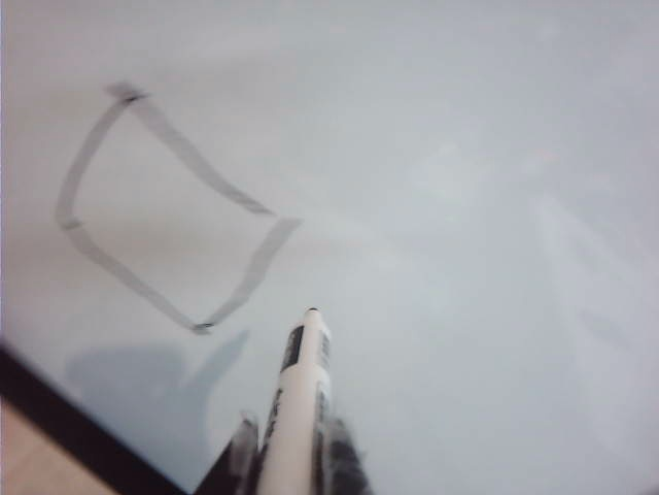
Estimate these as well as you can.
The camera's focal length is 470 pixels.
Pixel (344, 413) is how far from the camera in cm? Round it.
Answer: 34
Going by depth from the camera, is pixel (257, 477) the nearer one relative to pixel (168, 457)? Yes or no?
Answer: Yes
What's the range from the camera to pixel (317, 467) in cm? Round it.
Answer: 8
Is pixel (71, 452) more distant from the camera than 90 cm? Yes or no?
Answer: No
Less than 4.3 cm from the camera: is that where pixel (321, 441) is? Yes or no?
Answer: No
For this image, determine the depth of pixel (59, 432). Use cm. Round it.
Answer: 42
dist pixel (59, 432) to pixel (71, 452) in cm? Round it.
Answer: 2
